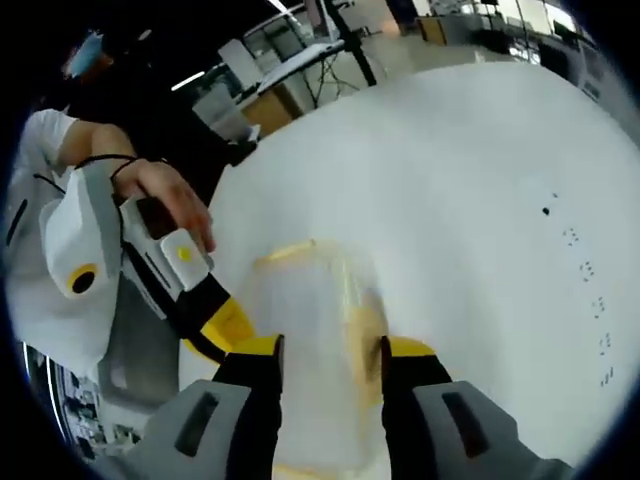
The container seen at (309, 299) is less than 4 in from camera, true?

no

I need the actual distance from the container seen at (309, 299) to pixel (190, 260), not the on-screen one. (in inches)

about 5.7 in

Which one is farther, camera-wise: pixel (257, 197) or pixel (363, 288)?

pixel (257, 197)

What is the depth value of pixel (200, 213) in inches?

about 5.0 in

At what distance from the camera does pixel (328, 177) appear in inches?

about 12.0 in

